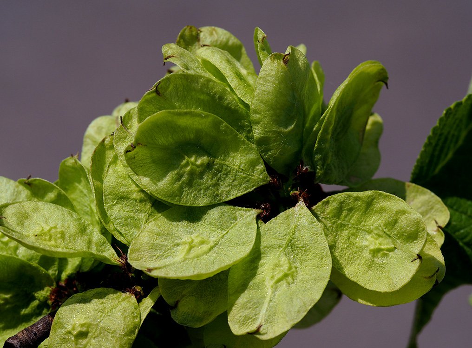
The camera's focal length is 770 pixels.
The green winged seed at (x=193, y=159) is at a depth of 0.10 m.
Measured from the camera, point (x=340, y=226) is 0.10 m away.
distance from the green winged seed at (x=193, y=159) to point (x=340, y=226) is roughly 0.02 m
